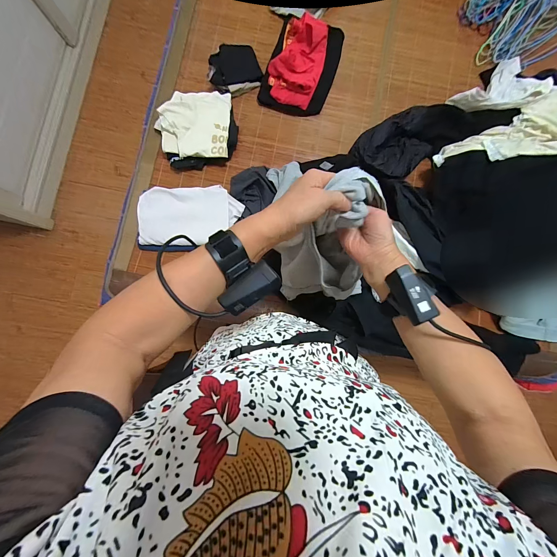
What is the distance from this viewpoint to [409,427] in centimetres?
21.3

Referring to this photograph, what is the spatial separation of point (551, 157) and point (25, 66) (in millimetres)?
1920

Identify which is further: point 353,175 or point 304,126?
point 304,126

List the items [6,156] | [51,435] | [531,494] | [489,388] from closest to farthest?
[51,435], [531,494], [489,388], [6,156]

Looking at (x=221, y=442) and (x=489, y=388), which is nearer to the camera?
(x=221, y=442)

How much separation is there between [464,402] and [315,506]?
9.81 inches

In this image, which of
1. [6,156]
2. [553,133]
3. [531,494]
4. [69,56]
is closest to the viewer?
[531,494]

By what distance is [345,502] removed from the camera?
159 millimetres

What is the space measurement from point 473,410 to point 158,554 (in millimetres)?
324

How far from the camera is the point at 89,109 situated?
142.8cm

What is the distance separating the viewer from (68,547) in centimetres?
12.1

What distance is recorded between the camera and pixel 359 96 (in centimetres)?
95.2

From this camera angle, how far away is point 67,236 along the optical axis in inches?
52.49

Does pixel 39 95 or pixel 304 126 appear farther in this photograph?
pixel 39 95

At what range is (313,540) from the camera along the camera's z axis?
139 millimetres

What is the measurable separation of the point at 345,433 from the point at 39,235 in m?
1.70

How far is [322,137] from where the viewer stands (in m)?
0.93

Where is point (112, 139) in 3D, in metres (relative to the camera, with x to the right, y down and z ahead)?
(-0.856, -0.722, 1.413)

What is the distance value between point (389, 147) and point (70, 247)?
1.47 m

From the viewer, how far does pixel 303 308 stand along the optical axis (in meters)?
0.81

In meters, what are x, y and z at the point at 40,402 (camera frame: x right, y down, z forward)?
(-0.174, 0.090, 0.201)

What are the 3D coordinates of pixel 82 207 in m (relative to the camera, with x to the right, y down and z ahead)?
(-0.974, -0.356, 1.362)

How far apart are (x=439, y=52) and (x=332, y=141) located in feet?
1.68
